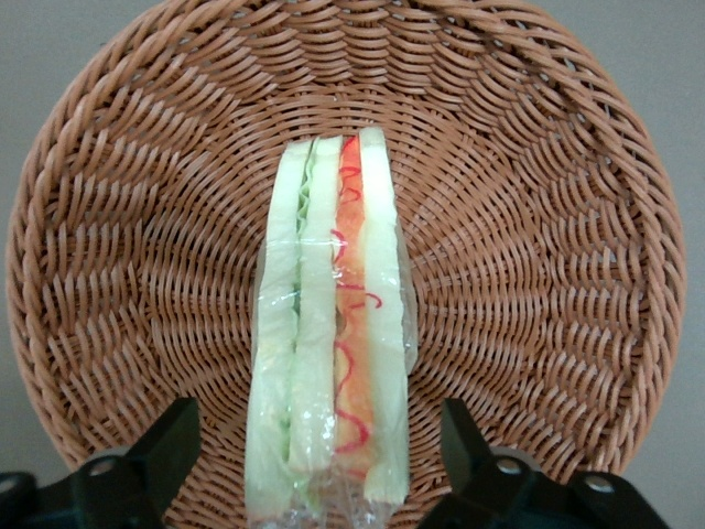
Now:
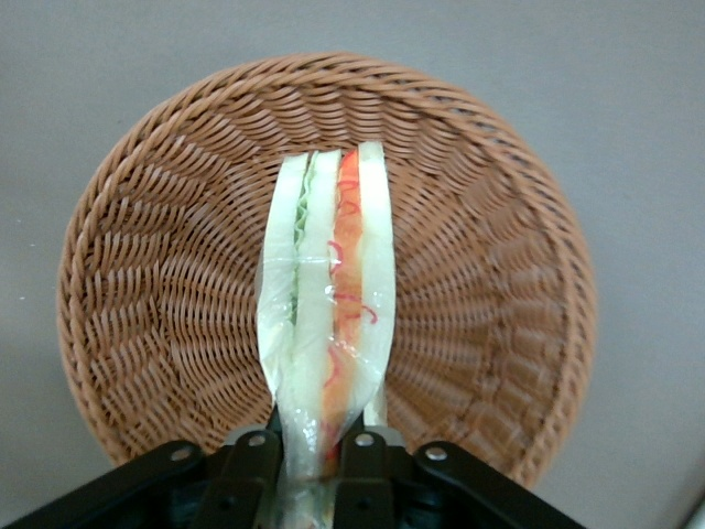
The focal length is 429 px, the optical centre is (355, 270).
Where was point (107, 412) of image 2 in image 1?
[66, 403]
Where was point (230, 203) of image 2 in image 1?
[236, 152]
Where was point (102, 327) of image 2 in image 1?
[66, 296]
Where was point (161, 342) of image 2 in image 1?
[139, 319]
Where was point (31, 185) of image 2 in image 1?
out of view
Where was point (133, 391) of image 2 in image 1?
[102, 378]
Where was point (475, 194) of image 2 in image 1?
[537, 156]
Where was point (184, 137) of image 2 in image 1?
[184, 55]
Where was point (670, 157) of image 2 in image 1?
out of view
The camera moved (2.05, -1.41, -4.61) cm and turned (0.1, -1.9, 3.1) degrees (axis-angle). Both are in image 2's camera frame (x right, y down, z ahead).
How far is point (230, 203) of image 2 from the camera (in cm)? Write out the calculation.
Same point in image 1: (236, 152)
Lens distortion: small
With the camera's turn undone = (236, 152) rotated by (-0.1, 1.9, -3.1) degrees = (245, 160)
Disparity in y = 160 - 203 = -43 px
Pixels from centre = 160 - 270 = -110 px
Depth = (focal length · move down - pixels from centre · move ahead) / disparity = (429 · (-1.41) - (-110) · (-4.61)) / (-43) = (-604.89 - 507.1) / (-43) = -1111.99 / (-43) = 25.9 cm
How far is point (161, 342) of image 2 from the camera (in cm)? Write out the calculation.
Same point in image 1: (139, 319)
Lens distortion: small
With the camera's turn undone = (139, 319) rotated by (-0.1, 1.9, -3.1) degrees = (159, 330)
Disparity in y = 330 - 342 = -12 px
Pixels from centre = 330 - 270 = 60 px
Depth = (focal length · move down - pixels from centre · move ahead) / disparity = (429 · (-1.41) - 60 · (-4.61)) / (-12) = (-604.89 - (-276.6)) / (-12) = -328.29 / (-12) = 27.4 cm
